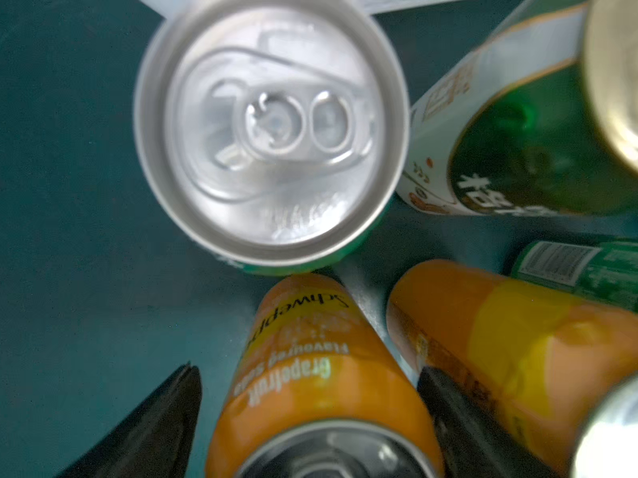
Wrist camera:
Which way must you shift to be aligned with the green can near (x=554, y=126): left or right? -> right
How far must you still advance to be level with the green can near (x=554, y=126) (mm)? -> 6
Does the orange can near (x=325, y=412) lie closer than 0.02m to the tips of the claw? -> No
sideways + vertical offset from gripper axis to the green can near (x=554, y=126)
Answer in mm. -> right 59 / up 80
